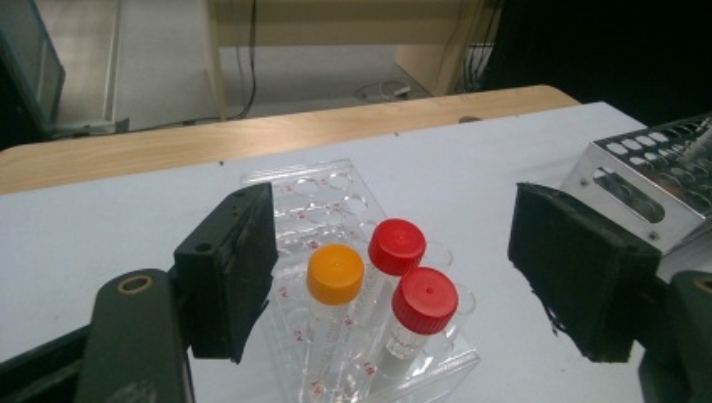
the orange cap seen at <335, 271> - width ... 1.9 cm.
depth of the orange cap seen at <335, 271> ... 13.1 cm.
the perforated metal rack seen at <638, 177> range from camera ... 30.0 cm.
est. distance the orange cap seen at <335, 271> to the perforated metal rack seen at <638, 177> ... 29.9 cm.
